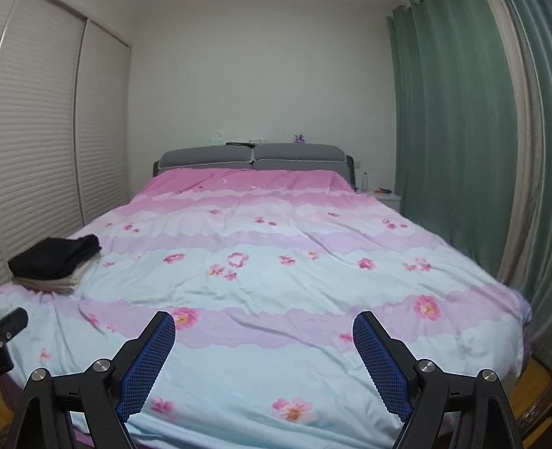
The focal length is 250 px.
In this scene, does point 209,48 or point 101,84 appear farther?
point 209,48

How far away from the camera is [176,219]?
0.998 metres

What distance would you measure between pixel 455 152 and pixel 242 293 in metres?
1.884

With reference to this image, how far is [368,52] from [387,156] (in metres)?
1.208

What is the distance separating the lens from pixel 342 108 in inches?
93.11

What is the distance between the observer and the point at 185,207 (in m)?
1.271

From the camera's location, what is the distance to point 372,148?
2479mm

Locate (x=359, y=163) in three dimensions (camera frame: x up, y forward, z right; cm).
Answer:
(65.6, 253.1, 89.1)

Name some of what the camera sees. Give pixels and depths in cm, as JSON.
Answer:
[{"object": "small nightstand", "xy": [387, 196], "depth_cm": 247.4}]

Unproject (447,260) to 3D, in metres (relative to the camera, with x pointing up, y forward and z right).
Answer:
(-0.106, 0.665, 0.554)

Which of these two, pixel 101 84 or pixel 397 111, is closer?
pixel 101 84

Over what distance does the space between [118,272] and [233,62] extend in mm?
2414

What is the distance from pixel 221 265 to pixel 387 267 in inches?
19.16

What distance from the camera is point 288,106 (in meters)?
2.365

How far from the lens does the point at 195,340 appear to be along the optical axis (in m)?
0.443

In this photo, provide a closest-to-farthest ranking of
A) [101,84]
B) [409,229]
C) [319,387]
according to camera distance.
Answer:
[319,387]
[409,229]
[101,84]

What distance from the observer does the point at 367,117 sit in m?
2.379

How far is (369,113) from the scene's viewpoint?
2363 mm
